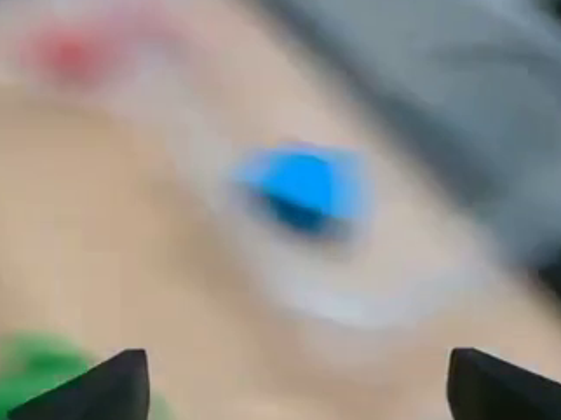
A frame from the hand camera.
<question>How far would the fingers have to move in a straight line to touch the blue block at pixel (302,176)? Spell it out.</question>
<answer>Twenty-nine centimetres</answer>
